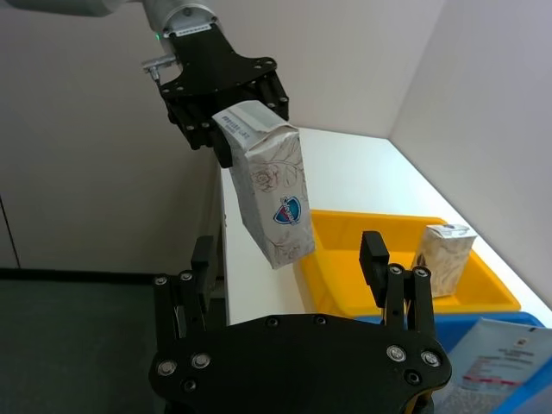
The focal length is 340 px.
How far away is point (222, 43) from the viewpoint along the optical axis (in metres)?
0.294

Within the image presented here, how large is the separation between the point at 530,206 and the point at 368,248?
1.854ft

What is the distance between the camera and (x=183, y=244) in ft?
3.535

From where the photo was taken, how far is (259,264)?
48.0cm

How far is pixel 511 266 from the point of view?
24.20 inches

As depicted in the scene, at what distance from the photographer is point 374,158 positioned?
86.9cm

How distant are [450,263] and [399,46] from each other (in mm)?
621

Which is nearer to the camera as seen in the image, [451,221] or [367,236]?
[367,236]

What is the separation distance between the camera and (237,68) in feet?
0.904

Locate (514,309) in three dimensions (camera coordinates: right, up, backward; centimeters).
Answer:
(28.6, -12.6, -40.6)

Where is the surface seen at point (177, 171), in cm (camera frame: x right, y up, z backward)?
(-27.3, 9.2, -92.3)

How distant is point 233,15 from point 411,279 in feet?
2.497

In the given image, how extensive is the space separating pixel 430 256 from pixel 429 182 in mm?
445

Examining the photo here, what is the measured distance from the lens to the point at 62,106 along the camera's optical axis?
30.82 inches

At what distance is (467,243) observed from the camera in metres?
0.429

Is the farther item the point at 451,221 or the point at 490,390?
the point at 451,221

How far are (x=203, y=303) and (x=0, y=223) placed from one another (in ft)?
3.555

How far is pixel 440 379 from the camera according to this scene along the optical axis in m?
0.101

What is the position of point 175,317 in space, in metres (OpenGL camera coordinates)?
(-0.041, -0.045, -0.136)

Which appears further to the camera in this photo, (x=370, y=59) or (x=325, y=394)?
(x=370, y=59)

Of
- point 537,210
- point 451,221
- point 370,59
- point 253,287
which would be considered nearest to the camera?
point 253,287

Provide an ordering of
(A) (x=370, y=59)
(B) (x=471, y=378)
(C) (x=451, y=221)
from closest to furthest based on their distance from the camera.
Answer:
(B) (x=471, y=378)
(C) (x=451, y=221)
(A) (x=370, y=59)

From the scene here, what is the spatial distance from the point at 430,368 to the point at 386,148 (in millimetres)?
887
